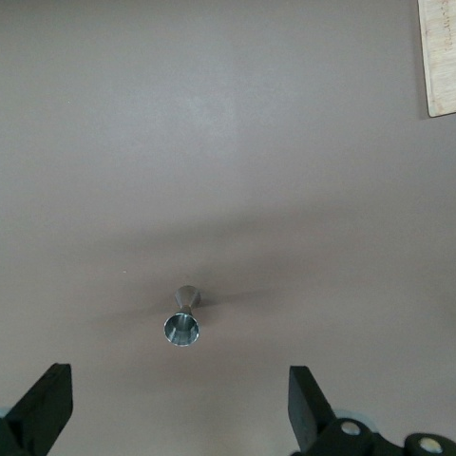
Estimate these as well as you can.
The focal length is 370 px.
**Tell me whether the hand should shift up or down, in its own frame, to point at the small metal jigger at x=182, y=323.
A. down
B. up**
A. down

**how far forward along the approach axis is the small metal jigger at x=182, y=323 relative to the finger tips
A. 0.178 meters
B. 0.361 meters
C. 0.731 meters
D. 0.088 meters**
B. 0.361 meters

